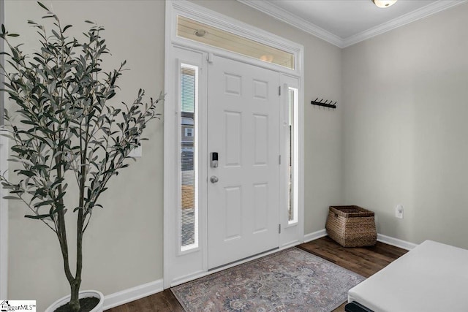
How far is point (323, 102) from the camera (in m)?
3.365
